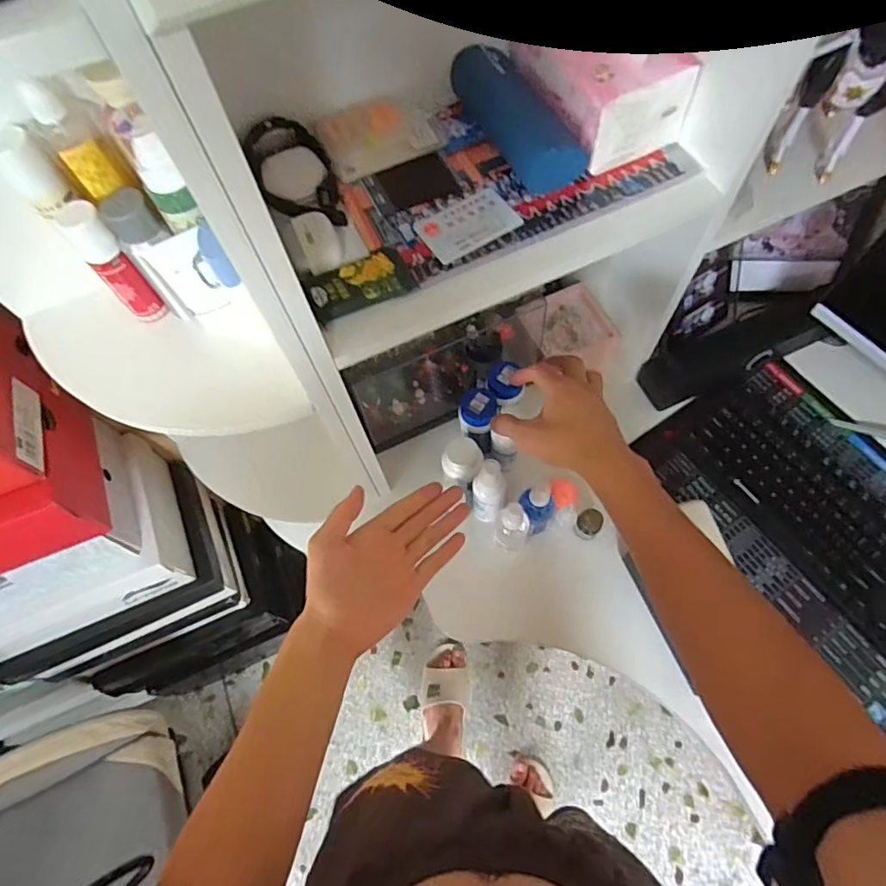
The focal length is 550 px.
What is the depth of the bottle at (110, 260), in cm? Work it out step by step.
Endpoints: (65, 203), (157, 320)
True size: about 12.9 cm
Size in pixels = sqrt((157 - 65)^2 + (320 - 203)^2) = 149 px
Depth = focal length * true size / size in pixels = 550 * 12.9 / 149 = 47.6 cm
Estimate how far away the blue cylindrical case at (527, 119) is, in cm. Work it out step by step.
Endpoints: (460, 51), (568, 185)
True size: about 16.2 cm
Size in pixels = sqrt((568 - 460)^2 + (185 - 51)^2) = 172 px
Depth = focal length * true size / size in pixels = 550 * 16.2 / 172 = 51.8 cm
